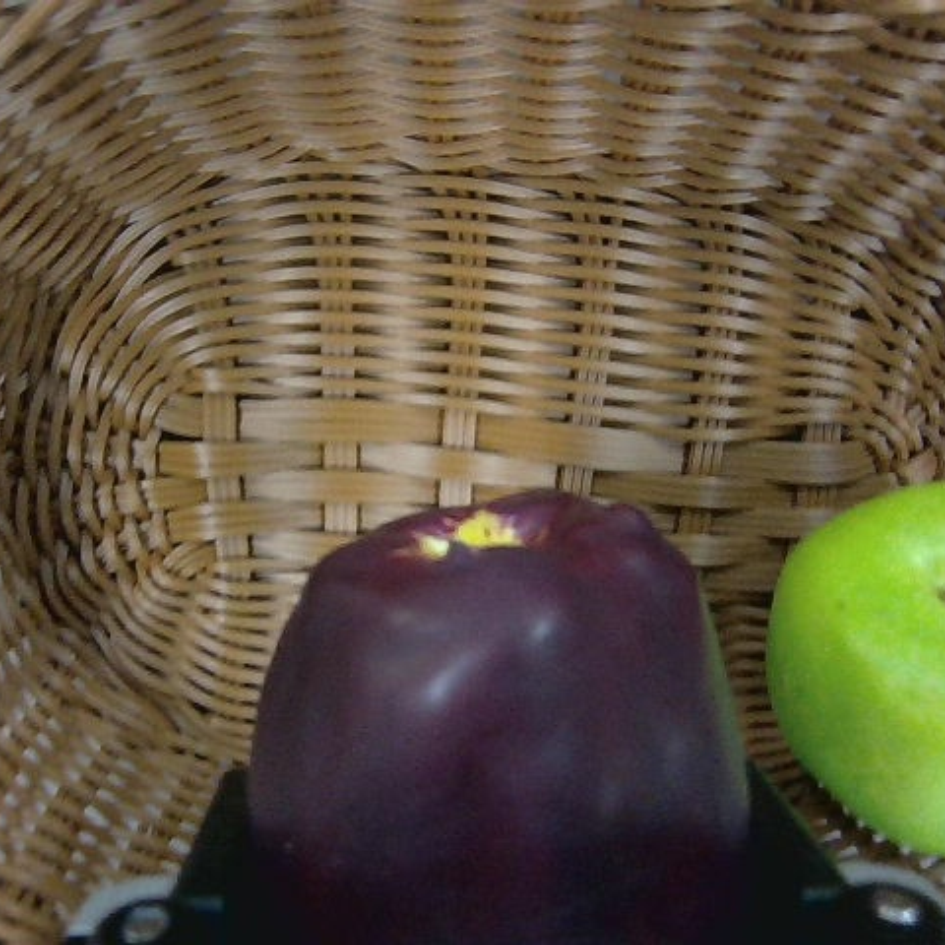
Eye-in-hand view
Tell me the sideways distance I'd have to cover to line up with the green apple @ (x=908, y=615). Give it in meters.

For the green apple @ (x=908, y=615): 0.093 m to the right.

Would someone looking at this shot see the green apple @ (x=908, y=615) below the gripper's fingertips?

No.

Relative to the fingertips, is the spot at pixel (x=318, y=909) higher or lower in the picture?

In the picture, the spot at pixel (x=318, y=909) appears lower than the fingertips.

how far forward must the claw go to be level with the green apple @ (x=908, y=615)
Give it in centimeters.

3.9 cm from the fingertips.

